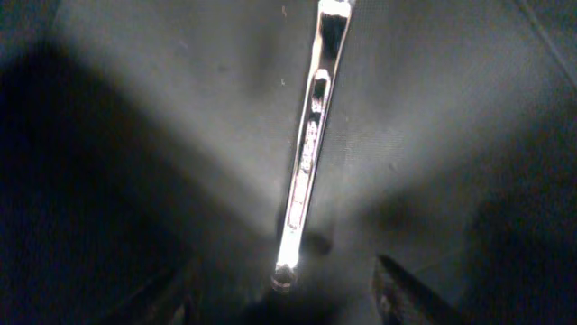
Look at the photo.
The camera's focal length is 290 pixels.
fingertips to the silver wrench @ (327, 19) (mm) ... 84
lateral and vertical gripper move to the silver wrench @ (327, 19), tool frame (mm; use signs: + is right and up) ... (14, 74)
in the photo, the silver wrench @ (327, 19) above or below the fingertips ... above
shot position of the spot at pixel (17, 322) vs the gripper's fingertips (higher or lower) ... lower
